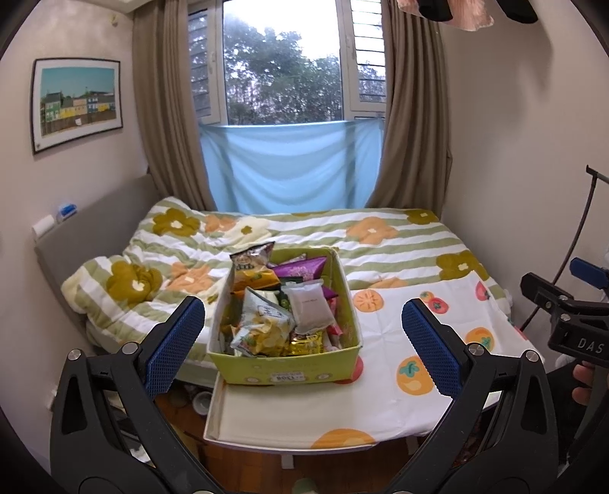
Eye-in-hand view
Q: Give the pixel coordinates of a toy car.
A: Not in the image.
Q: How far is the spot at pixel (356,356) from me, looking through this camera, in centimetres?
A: 33.7 cm.
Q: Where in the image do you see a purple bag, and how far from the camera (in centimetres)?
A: (301,268), 50.7 cm
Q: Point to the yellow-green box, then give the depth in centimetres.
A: (289,371), 33.2 cm
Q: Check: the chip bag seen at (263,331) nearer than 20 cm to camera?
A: No.
